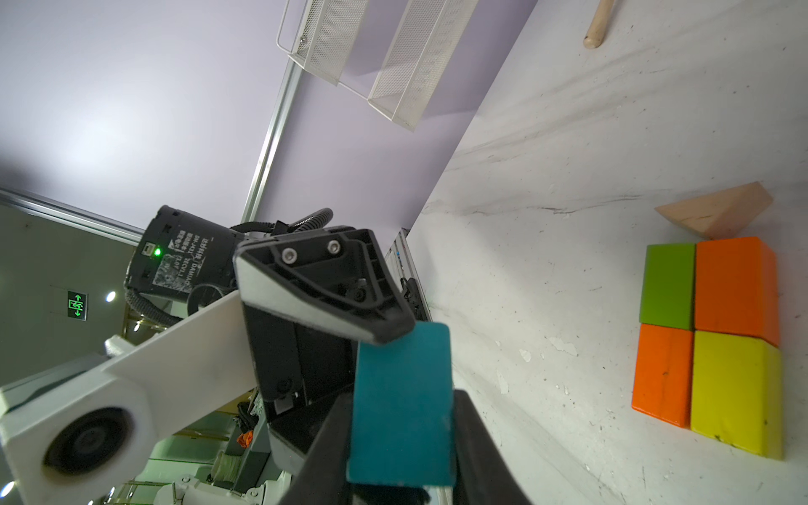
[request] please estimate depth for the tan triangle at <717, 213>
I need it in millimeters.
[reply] About 201 mm.
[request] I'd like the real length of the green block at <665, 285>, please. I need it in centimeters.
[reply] It comes to about 6.0 cm.
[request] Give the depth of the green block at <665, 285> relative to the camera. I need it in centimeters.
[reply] Estimated at 21.4 cm.
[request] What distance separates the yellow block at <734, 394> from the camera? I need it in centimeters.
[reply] It's roughly 16.8 cm from the lens.
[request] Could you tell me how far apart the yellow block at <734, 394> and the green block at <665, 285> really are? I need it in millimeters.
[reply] Somewhere around 71 mm.
